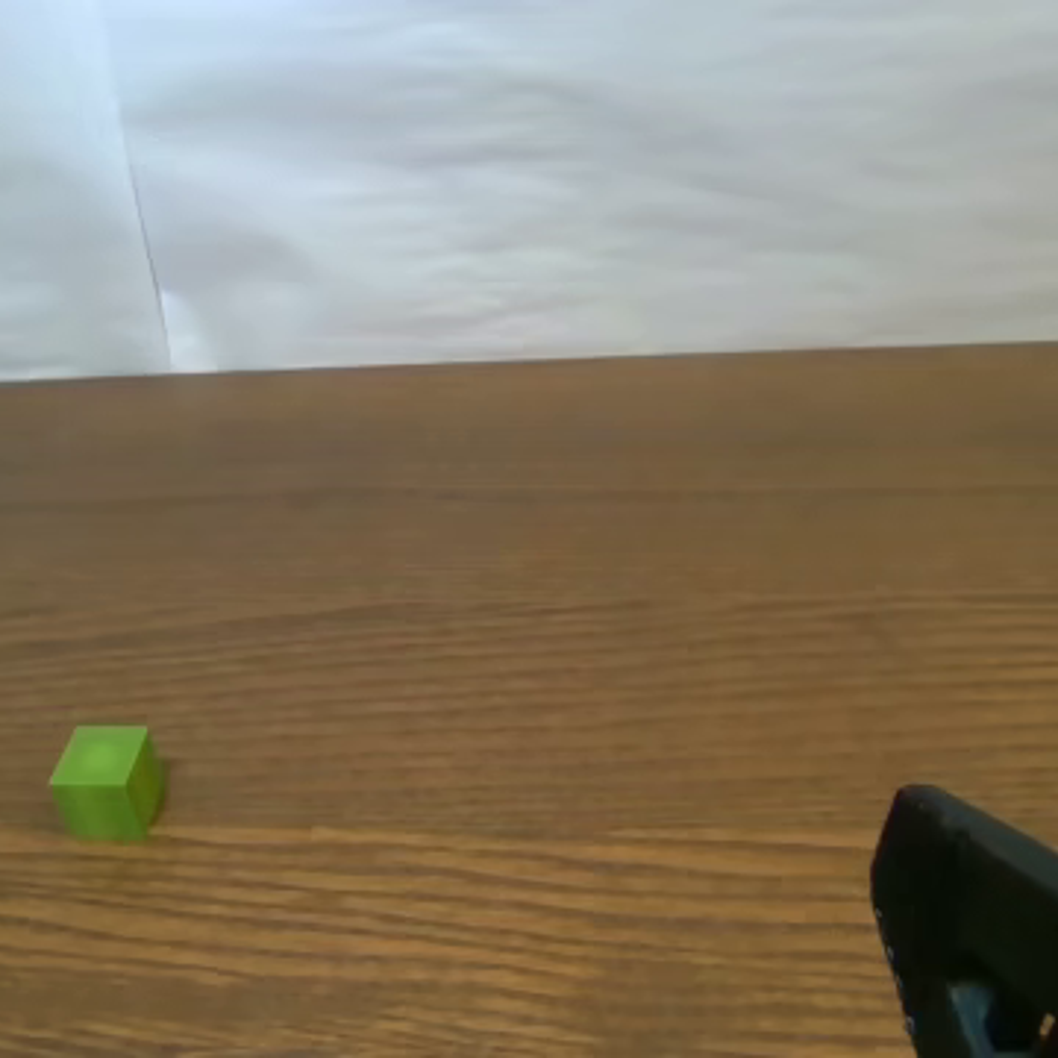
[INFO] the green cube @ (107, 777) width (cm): 3.5
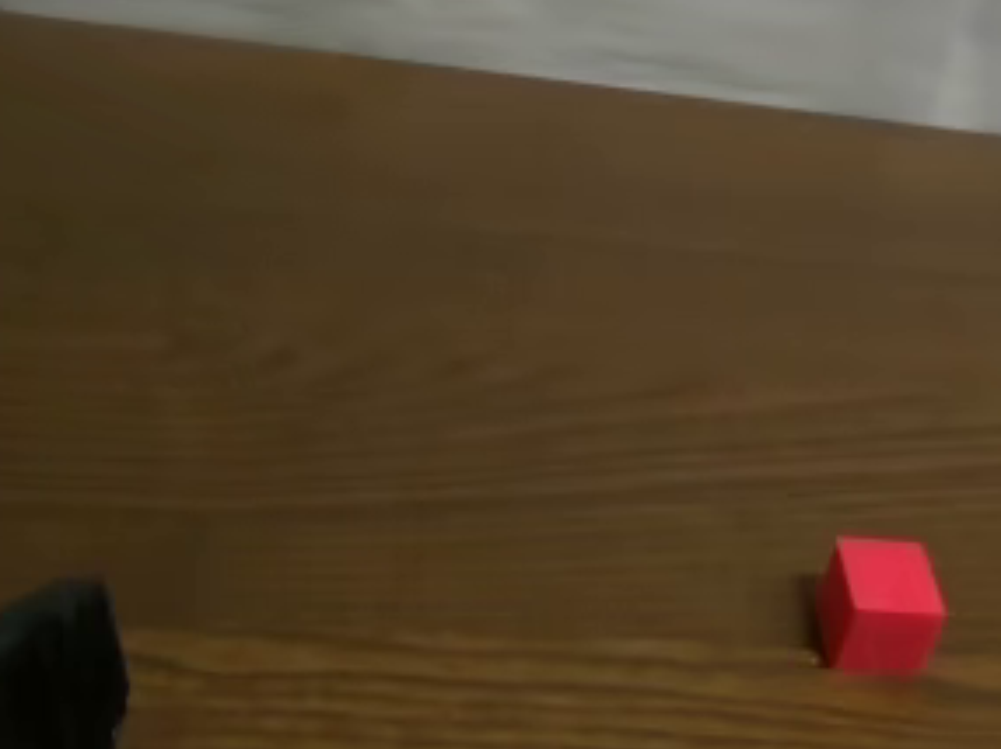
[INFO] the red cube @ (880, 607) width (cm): 3.4
